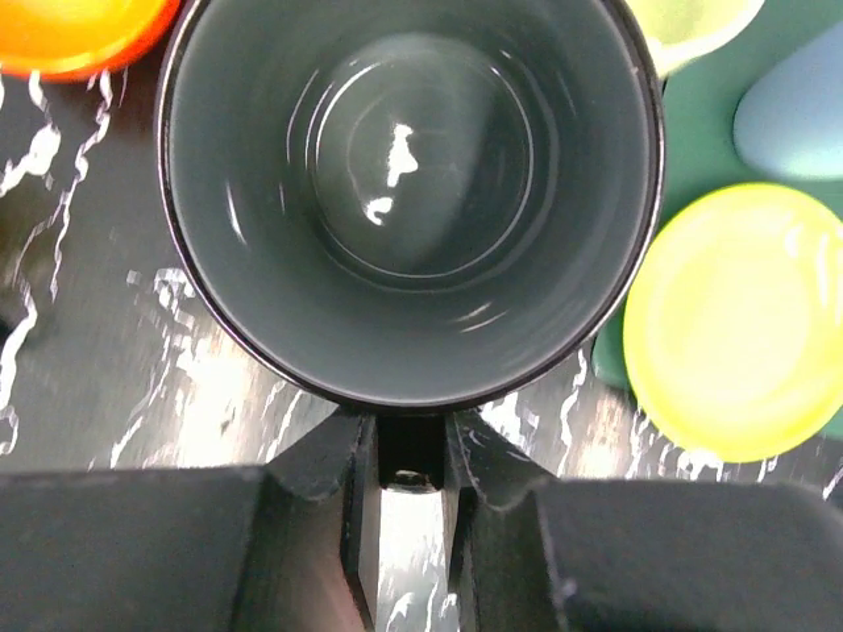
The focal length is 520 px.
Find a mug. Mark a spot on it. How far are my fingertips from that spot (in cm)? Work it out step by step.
Where the fingertips would meet: at (416, 387), depth ≈ 14.9 cm
Mug: at (411, 190), depth ≈ 12.8 cm
Forward = object depth - fingertip depth = 12.8 - 14.9 = -2.1 cm
Right of the fingertips ≈ -0.1 cm
Down from the fingertips ≈ -5.2 cm
Distance = √(forward² + right² + down²) = √((-2.1)² + (-0.1)² + (-5.2)²) = 5.6 cm
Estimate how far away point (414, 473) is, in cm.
12.3
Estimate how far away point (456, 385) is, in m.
0.105
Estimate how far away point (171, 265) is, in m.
0.255
